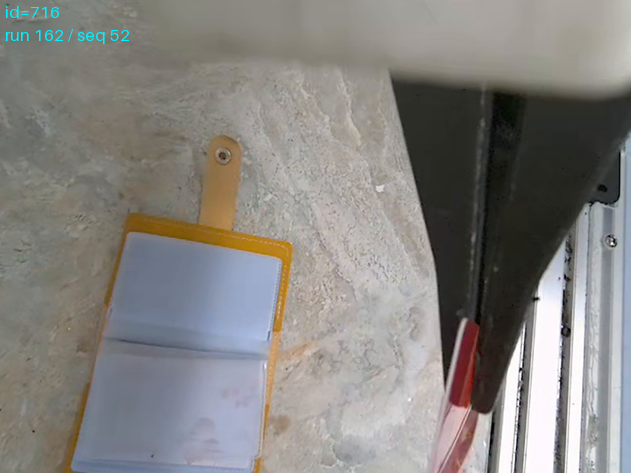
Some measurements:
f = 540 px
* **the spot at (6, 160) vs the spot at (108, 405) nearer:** spot at (108, 405)
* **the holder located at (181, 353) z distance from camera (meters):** 0.332
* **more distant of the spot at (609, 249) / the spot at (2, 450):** spot at (609, 249)
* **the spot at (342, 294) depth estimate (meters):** 0.365
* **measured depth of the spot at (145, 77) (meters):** 0.412
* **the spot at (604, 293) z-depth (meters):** 0.377
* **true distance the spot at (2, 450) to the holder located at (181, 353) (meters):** 0.102
